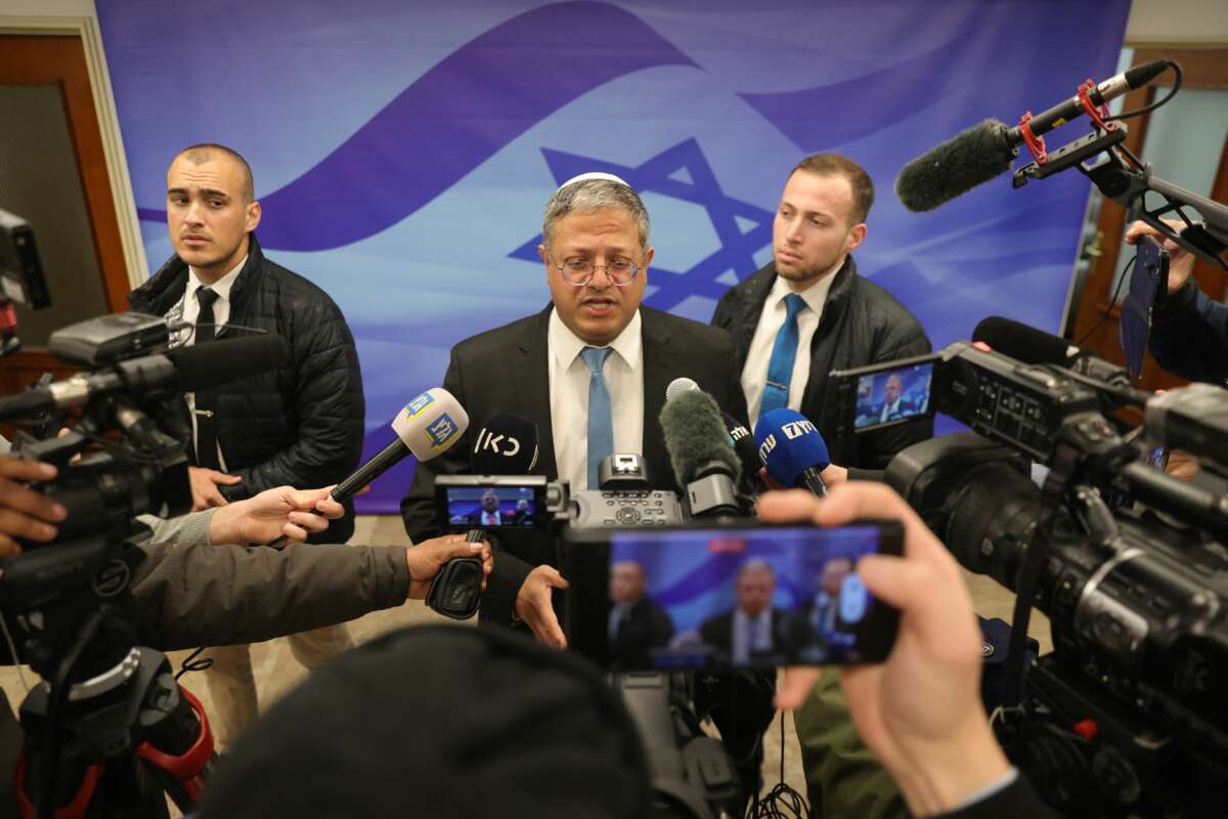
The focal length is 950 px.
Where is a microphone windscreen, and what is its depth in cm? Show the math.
Pixel: (226, 360)
Edge pixels: (176, 370), (287, 349)
Size in the image = √((287 - 176)² + (370 - 349)²) = 113 px
Physical size ≈ 12.5 cm
Depth = focal length · physical size / size in the image = 950 · 12.5 / 113 = 105.1 cm
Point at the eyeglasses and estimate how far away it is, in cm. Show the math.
Pixel: (588, 270)
Edge pixels: (551, 263), (639, 271)
Size in the image = √((639 - 551)² + (271 - 263)²) = 88 px
Physical size ≈ 13.8 cm
Depth = focal length · physical size / size in the image = 950 · 13.8 / 88 = 149.0 cm
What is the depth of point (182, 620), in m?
1.147
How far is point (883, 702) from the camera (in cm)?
77.2
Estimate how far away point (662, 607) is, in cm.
76.6
